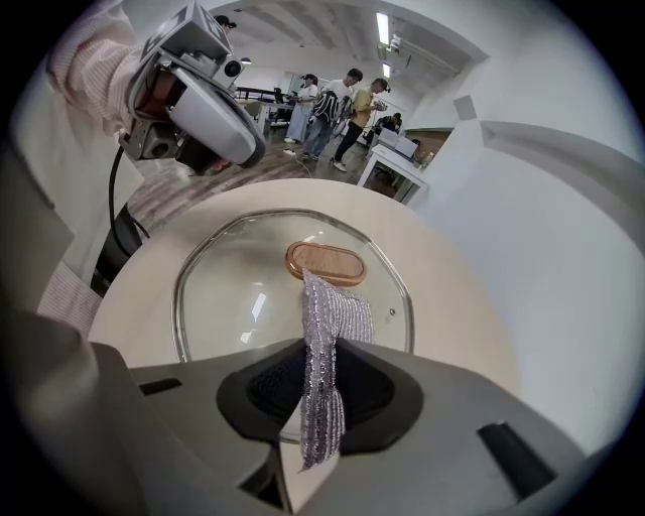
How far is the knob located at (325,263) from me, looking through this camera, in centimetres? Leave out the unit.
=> 13.0
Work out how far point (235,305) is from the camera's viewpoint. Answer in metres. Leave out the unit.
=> 0.152
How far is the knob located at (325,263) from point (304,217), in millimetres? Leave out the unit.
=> 164
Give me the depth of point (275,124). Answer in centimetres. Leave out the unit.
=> 329.2
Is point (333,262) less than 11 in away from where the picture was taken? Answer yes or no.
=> Yes.
